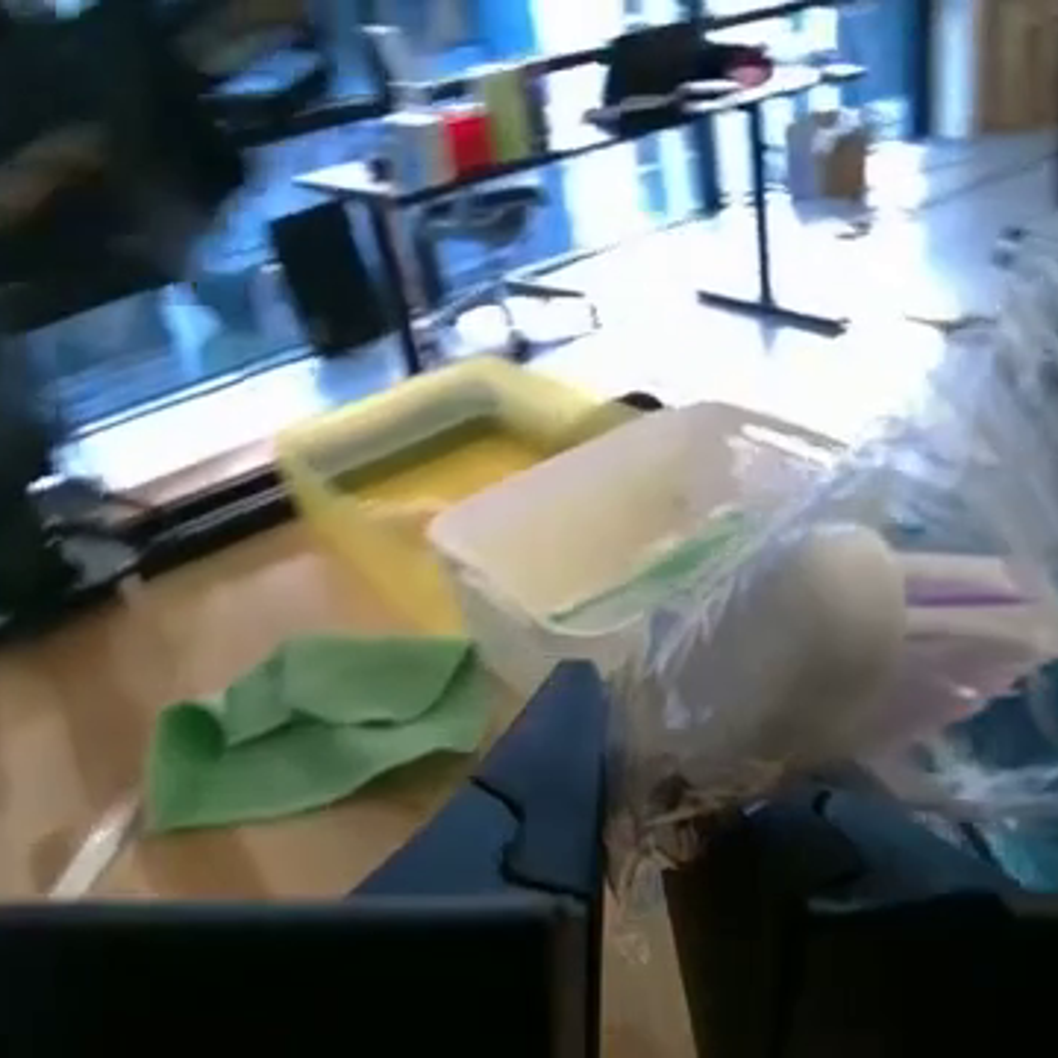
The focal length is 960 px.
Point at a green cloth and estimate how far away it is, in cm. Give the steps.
Pixel: (365, 703)
Edges: (144, 782), (475, 661)
Apparent size = sqrt((475 - 144)^2 + (782 - 661)^2) = 352 px
Actual size: about 17.0 cm
Depth = focal length * actual size / apparent size = 960 * 17.0 / 352 = 46.4 cm
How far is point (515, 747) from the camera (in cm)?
8.1
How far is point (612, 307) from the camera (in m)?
3.77
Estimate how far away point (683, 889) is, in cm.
8.1
